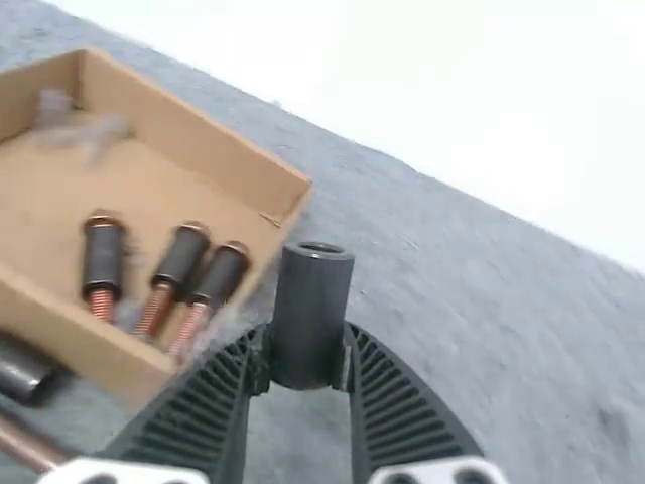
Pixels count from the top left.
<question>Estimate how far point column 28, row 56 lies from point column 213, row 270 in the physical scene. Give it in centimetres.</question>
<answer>The distance is about 22.0 centimetres.</answer>
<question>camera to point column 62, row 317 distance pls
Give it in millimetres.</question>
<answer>I'd estimate 158 millimetres.</answer>
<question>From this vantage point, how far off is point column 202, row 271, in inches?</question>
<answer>9.3 inches.</answer>
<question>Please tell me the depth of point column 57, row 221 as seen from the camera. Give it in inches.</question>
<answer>Close to 8.8 inches.</answer>
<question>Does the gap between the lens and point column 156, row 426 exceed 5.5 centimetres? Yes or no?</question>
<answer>yes</answer>
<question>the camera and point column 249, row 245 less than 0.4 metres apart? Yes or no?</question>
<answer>yes</answer>
